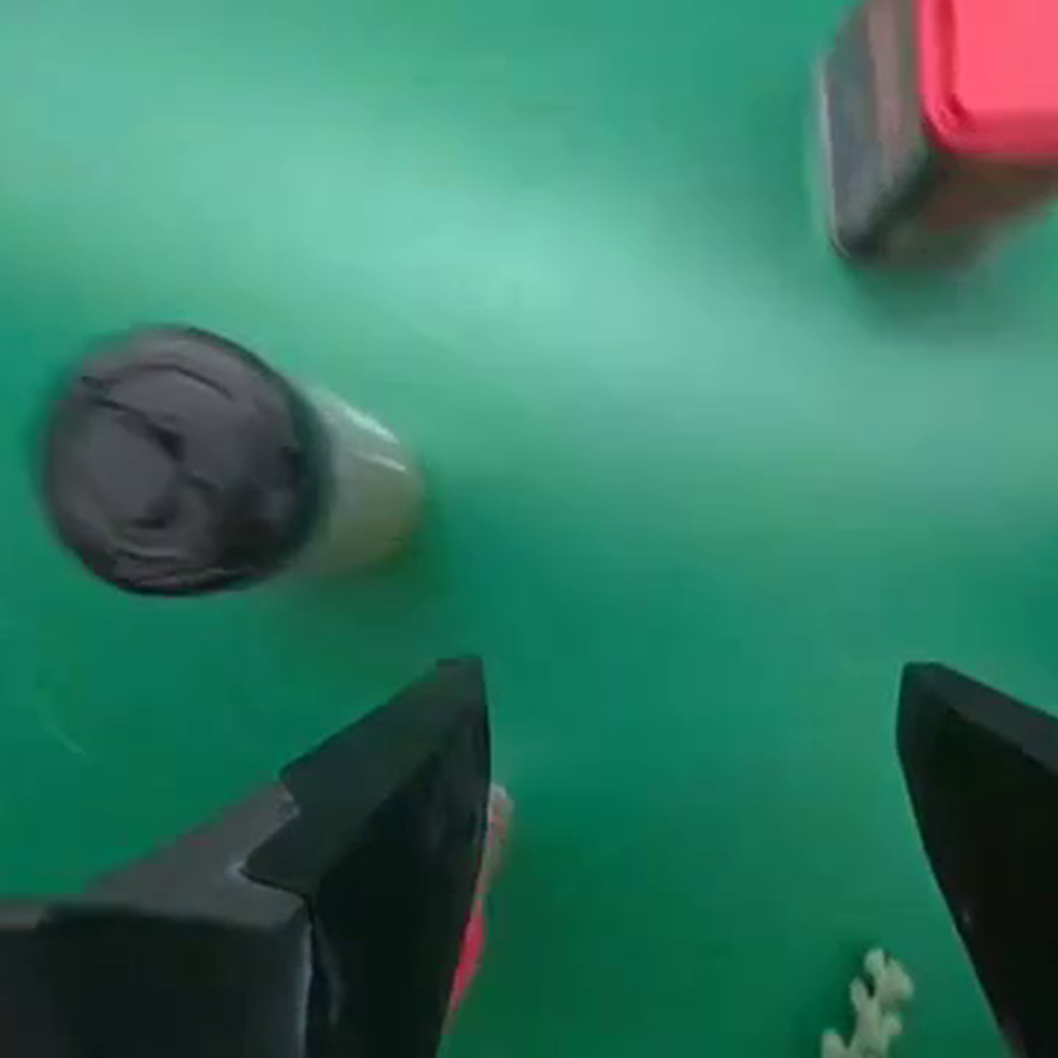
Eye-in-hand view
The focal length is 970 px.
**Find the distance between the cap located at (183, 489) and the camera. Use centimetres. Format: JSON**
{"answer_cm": 15.2}

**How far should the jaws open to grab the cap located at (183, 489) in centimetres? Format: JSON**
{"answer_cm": 4.4}

